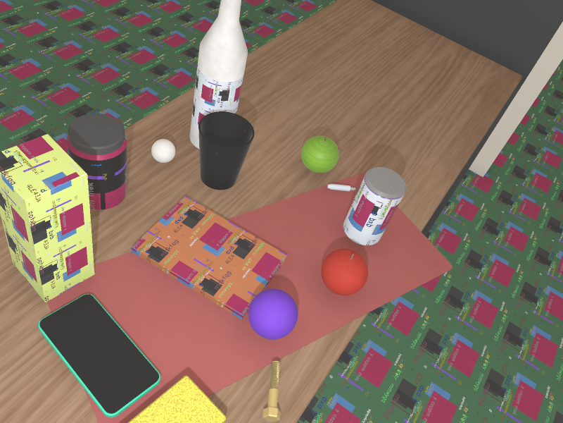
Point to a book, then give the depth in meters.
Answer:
(210,256), 0.793 meters

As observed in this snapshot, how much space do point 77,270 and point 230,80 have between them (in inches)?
14.56

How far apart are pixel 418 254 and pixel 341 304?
0.184 m

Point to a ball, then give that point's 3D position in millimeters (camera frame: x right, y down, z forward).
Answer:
[163, 151], at (-194, -99, 889)

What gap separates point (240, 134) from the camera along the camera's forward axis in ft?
2.920

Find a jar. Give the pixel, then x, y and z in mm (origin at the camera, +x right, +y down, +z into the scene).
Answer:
[100, 157], at (-248, -74, 742)

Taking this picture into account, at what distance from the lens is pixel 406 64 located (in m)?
1.314

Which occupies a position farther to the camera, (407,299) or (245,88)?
(407,299)

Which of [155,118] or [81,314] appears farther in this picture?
[155,118]

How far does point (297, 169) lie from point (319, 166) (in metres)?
0.049

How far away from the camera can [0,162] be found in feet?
1.927

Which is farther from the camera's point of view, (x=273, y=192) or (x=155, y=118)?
(x=155, y=118)

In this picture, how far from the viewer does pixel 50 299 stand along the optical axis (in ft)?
2.310

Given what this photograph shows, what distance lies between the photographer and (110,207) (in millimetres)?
821

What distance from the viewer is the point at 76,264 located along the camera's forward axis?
2.290 ft

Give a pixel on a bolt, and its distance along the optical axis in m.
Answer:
(273, 395), 0.668 m

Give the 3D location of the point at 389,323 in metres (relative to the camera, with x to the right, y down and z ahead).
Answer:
(0.333, 0.346, 1.664)

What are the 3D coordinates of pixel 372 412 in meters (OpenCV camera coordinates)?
(0.246, 0.543, 1.459)

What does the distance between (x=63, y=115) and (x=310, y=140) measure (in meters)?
1.344

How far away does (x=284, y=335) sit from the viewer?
27.87 inches

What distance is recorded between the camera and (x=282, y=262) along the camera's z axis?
32.52 inches
